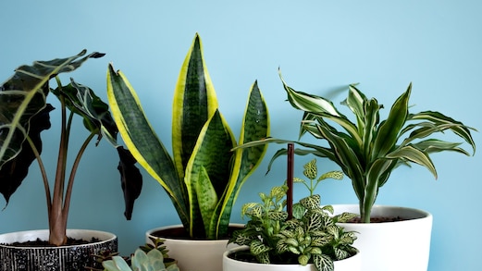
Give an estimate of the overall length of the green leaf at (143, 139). 21 cm
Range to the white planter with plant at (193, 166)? 124 cm
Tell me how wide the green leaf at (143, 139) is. 4 cm
